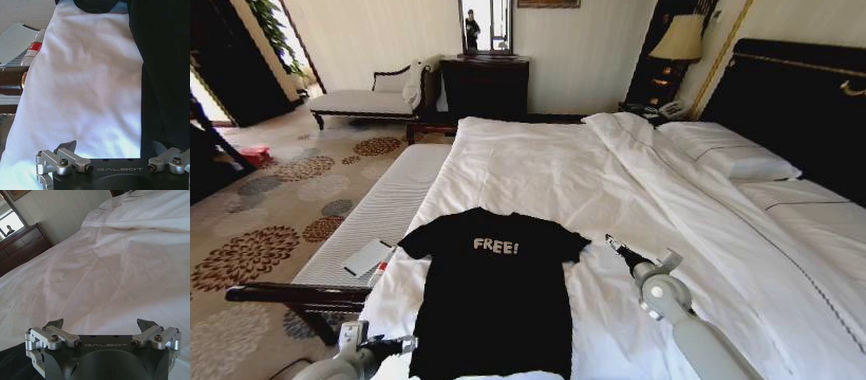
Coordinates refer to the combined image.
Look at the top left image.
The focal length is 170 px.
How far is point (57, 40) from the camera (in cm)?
32.0
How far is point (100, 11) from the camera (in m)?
0.343
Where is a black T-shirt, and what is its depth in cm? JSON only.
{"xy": [182, 76], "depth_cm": 24.9}
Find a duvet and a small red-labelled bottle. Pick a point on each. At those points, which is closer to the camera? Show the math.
Duvet: pixel (83, 85), depth ≈ 26.2 cm
Small red-labelled bottle: pixel (33, 47), depth ≈ 47.7 cm
Compare the depths: 26.2 < 47.7
Answer: duvet
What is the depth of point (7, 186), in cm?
22.4
